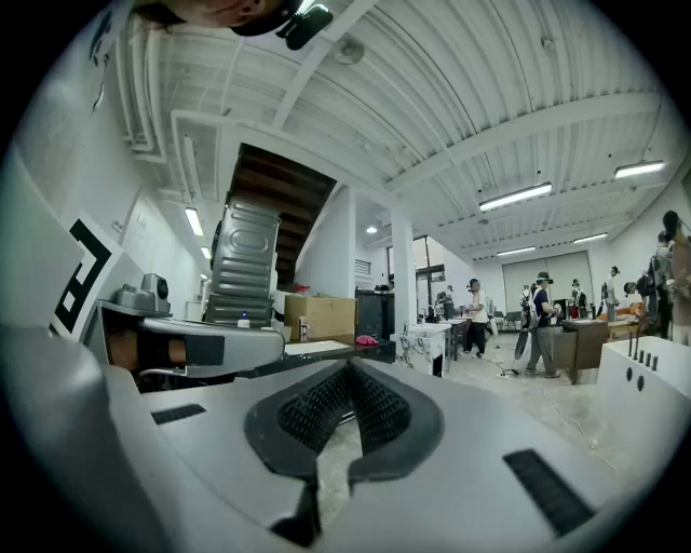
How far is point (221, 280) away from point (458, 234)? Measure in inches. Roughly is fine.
190 in
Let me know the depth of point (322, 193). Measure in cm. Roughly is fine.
I'd say 229 cm.
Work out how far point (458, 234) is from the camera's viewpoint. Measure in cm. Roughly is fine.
Close to 376 cm.
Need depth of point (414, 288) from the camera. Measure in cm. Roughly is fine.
Roughly 227 cm from the viewpoint.
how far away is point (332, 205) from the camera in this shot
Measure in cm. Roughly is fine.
Depth: 244 cm.
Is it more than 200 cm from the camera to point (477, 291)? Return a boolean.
true
